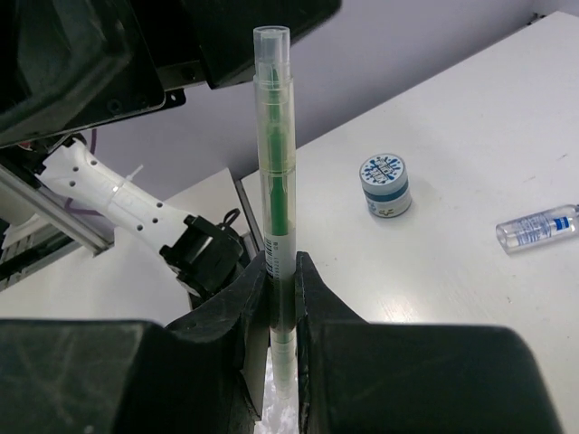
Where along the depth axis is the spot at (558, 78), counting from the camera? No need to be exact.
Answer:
57 centimetres
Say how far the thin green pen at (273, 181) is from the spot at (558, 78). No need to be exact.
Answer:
68 centimetres
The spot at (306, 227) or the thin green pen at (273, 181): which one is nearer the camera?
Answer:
the thin green pen at (273, 181)
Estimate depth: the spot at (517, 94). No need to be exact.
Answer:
58 centimetres
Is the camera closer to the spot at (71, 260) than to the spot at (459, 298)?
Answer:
no
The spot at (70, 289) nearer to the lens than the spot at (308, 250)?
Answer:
no
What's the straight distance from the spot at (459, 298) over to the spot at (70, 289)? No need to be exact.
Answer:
68 centimetres
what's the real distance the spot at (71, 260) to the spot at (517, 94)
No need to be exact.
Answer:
90 centimetres
